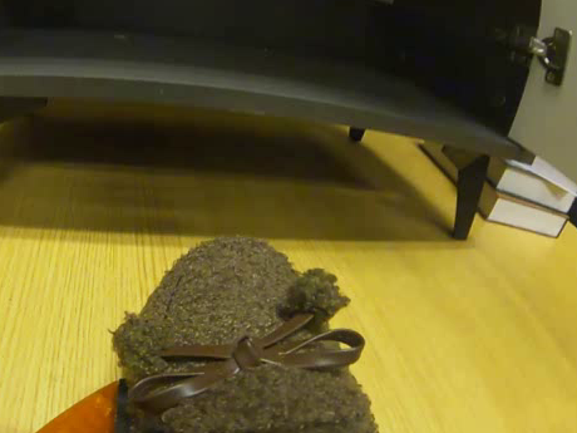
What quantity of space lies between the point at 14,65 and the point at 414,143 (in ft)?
2.038

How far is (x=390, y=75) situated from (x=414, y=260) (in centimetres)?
27.0

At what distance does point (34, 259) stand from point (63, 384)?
0.106 m

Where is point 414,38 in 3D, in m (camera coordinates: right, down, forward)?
(0.189, -0.257, 0.472)

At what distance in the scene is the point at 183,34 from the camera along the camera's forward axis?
0.428 meters

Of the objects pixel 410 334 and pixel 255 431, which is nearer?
pixel 255 431

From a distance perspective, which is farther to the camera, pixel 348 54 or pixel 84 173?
pixel 348 54

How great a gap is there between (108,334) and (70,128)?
0.311 meters

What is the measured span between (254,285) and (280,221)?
17.8 cm

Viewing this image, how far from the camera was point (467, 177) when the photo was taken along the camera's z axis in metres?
0.368

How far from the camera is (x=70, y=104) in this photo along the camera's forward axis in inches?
17.75

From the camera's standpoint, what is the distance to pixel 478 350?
267 mm

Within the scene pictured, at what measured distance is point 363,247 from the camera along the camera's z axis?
340mm

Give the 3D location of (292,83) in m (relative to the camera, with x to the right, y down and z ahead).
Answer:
(0.008, -0.109, 0.281)

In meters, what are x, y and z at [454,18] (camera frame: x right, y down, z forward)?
(0.221, -0.251, 0.393)

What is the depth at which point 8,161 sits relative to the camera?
302 mm

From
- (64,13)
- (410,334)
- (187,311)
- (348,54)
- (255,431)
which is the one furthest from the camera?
(348,54)

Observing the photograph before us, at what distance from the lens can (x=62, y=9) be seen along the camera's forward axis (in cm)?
36.6

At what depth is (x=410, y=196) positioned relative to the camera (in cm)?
46.5

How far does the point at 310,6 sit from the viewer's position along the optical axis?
18.44 inches

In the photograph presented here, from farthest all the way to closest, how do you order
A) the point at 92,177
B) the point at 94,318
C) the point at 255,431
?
1. the point at 92,177
2. the point at 94,318
3. the point at 255,431

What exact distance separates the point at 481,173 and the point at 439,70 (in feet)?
0.529

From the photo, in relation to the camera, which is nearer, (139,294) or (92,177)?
(139,294)
